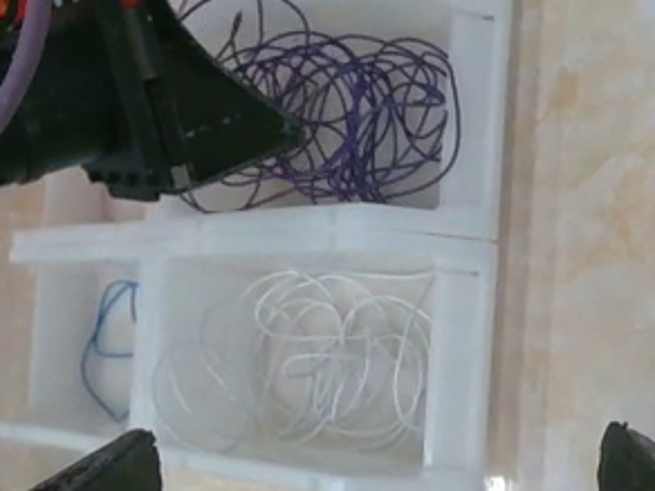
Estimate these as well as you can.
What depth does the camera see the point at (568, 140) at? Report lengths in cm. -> 42.0 cm
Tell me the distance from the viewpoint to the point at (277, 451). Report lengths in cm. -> 45.3 cm
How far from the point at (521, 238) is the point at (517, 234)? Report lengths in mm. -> 4 mm
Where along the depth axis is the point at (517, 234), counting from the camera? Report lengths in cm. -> 43.1 cm
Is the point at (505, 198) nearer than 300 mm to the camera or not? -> nope
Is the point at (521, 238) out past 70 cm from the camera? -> nope
